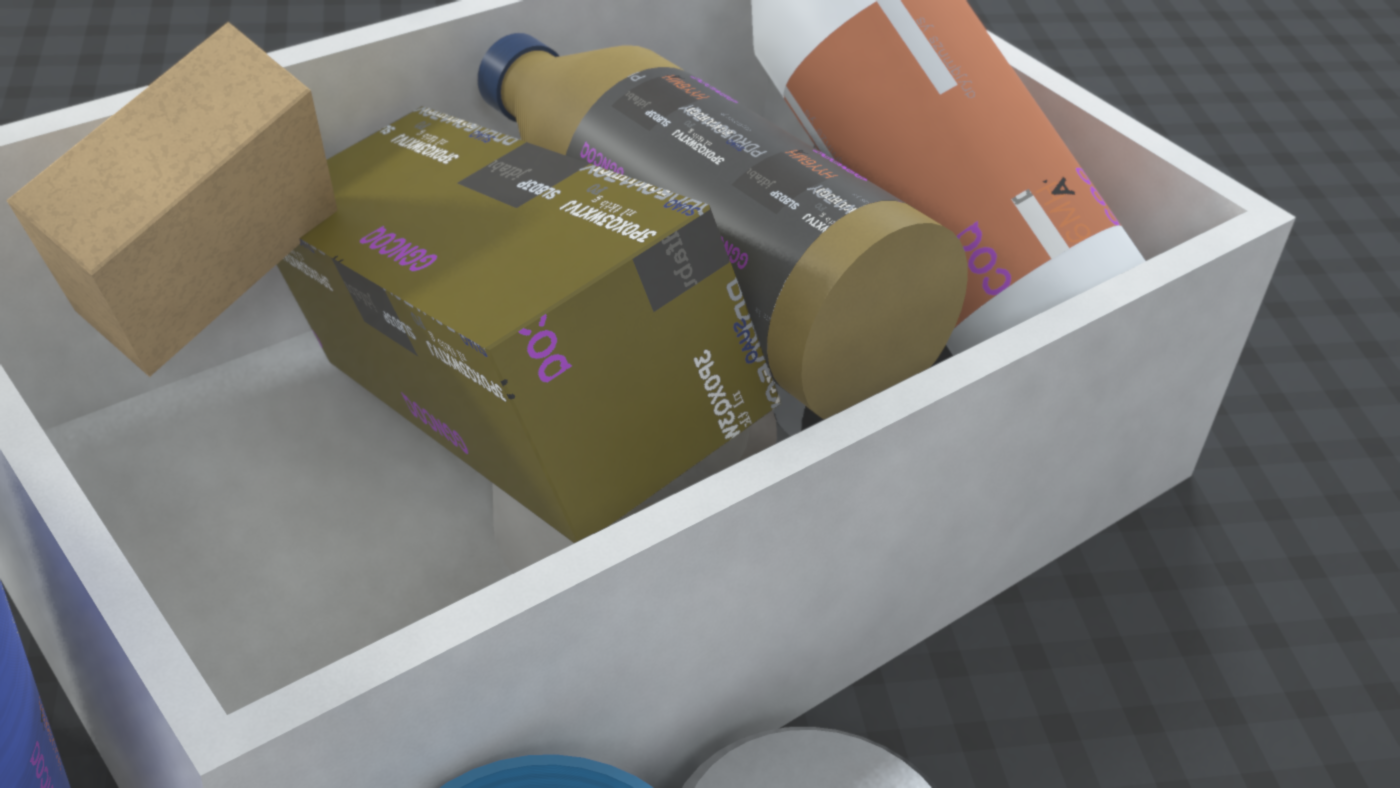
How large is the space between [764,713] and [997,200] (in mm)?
177

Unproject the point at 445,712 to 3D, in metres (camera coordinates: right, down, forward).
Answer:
(-0.060, 0.075, 0.366)

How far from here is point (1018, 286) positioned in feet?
1.609

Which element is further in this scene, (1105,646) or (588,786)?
(1105,646)

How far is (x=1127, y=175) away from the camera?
1.796 ft

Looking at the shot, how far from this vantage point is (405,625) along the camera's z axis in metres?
0.504

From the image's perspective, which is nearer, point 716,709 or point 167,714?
point 167,714

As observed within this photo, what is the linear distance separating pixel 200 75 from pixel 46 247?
0.065 m

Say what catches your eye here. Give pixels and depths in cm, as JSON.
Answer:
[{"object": "box", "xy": [182, 198], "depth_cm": 42.9}]

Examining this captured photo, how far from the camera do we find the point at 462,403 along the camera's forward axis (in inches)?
17.68

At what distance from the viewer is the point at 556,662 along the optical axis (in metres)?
0.384

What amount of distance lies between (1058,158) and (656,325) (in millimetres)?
162

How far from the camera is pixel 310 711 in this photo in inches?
13.26

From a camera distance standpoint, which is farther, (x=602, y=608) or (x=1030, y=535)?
(x=1030, y=535)

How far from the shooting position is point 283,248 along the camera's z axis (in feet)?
1.635

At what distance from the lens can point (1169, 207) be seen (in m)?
0.538

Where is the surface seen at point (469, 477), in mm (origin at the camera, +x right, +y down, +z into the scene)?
(-83, 30, 557)

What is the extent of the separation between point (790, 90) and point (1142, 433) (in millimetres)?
169
